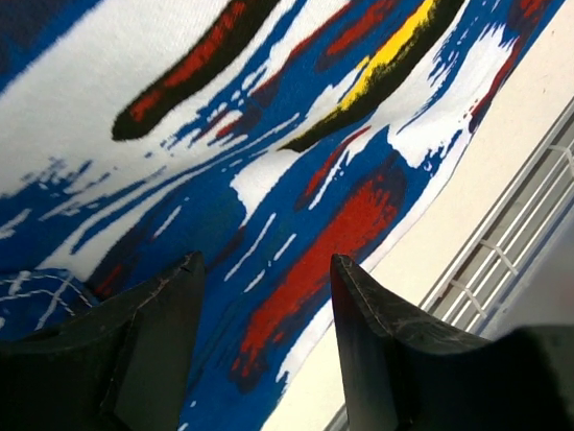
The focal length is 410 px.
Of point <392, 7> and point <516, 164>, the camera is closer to point <392, 7>.
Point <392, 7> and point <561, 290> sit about 440 mm from each other.
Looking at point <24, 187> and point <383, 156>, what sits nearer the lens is point <24, 187>.
